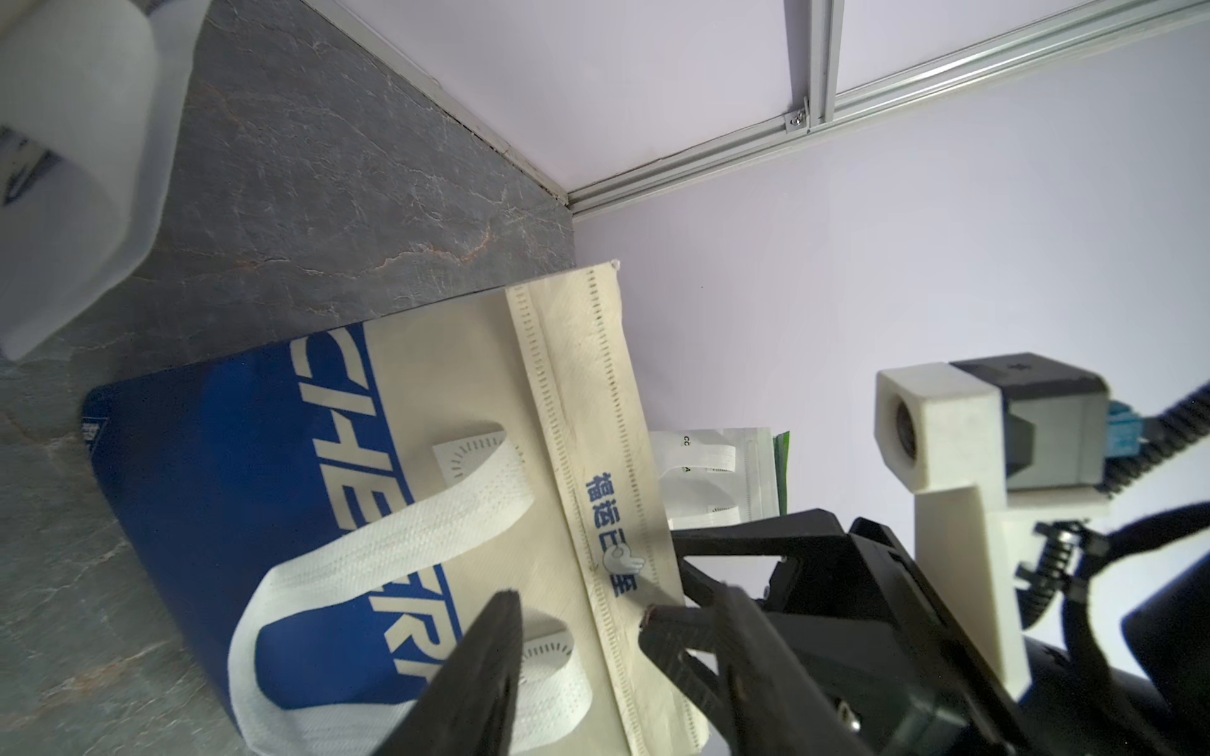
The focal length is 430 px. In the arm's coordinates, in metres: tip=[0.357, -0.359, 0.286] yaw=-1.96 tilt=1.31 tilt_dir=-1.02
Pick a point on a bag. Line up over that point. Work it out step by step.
Bag: pixel (279, 460)
Where the gripper would land: (317, 605)
Offset right in the image: about -0.013 m
Offset up in the image: about 0.042 m
Image right, in the arm's axes = (cos(yaw), sin(yaw)) = (cos(-1.96), sin(-1.96)) = (-0.379, -0.925)
Image up, in the arm's axes = (-sin(yaw), cos(yaw)) = (0.925, -0.379)
Move = offset right * image right + offset up * image up = -0.013 * (-0.379, -0.925) + 0.042 * (0.925, -0.379) = (0.044, -0.004) m
New position = tip + move = (0.357, -0.359) + (0.044, -0.004) = (0.401, -0.363) m
Distance to move = sqrt(0.044^2 + (-0.004)^2) = 0.044 m
Lined up before the move (within 0.02 m)? 0.044 >= 0.02, so no
